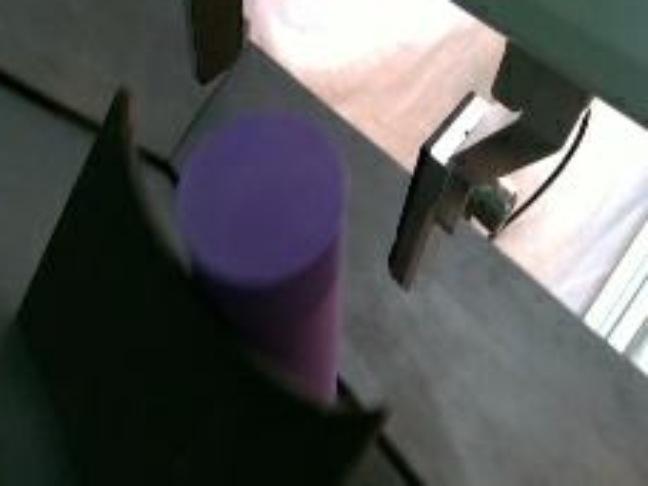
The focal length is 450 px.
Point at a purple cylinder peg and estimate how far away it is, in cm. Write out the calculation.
Location: (264, 201)
Edge pixels: (189, 251), (340, 259)
Span in the image = √((340 − 189)² + (259 − 251)²) = 151 px
Real span ≈ 4.2 cm
Distance from the camera = focal length × real span / span in the image = 450 × 4.2 / 151 = 12.5 cm
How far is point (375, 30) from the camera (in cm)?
58.6
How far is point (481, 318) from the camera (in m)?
0.368
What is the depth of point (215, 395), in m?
0.116
